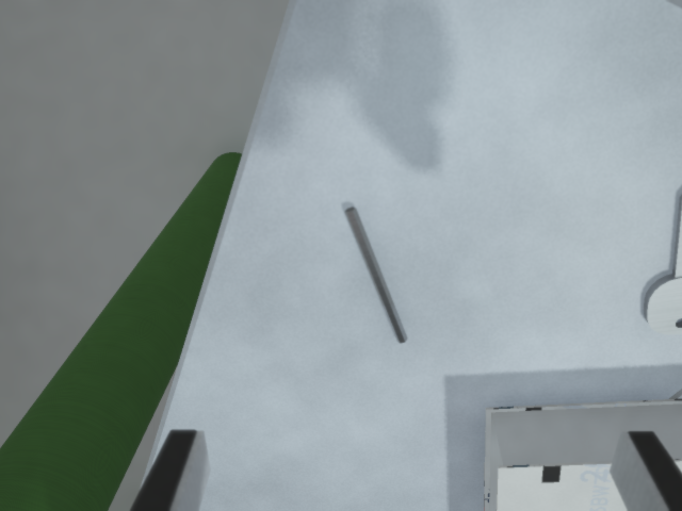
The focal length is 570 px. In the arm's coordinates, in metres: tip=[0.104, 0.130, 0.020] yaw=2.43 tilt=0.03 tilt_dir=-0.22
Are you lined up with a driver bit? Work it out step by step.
Driver bit: at (375, 274)
Where the gripper would land: (402, 268)
Error right in the image ≈ -0.009 m
Error up in the image ≈ 0.000 m
Image right, in the arm's axes = (cos(yaw), sin(yaw)) = (cos(2.43), sin(2.43)) = (-0.757, 0.653)
Image up, in the arm's axes = (-sin(yaw), cos(yaw)) = (-0.653, -0.757)
Move = error right * image right + error up * image up = -0.009 * (-0.757, 0.653) + 0.000 * (-0.653, -0.757) = (0.007, -0.006) m
Goal = tip + move = (0.104, 0.130) + (0.007, -0.006) = (0.111, 0.124) m
Distance to move = sqrt(0.007^2 + (-0.006)^2) = 0.009 m
Lined up (within 0.02 m)? 0.009 < 0.02, so yes
